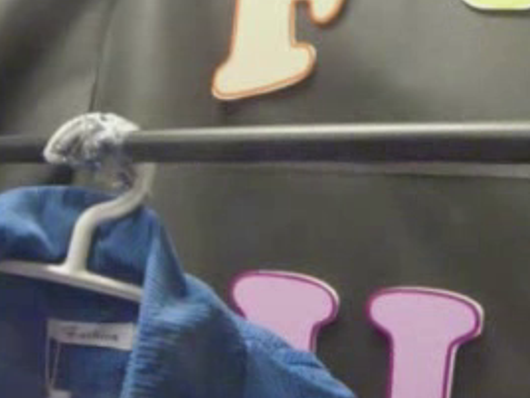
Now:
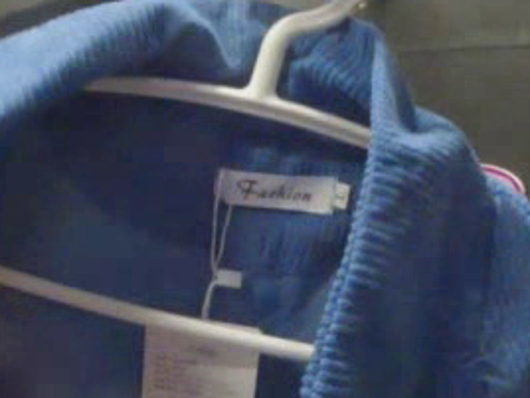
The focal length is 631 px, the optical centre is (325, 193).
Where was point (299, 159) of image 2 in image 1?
[108, 312]
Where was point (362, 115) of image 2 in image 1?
[140, 289]
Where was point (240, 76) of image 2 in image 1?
[59, 256]
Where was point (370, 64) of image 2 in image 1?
[149, 246]
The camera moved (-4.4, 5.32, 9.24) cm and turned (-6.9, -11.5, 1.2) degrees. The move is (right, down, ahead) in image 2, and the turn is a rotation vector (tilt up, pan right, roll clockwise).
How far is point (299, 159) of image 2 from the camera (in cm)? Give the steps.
In image 1: (108, 312)
Lens distortion: too large to triangulate
Depth by eye ~ 23.7 cm
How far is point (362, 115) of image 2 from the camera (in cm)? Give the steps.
In image 1: (140, 289)
Lens distortion: too large to triangulate
Depth by eye ~ 24.1 cm
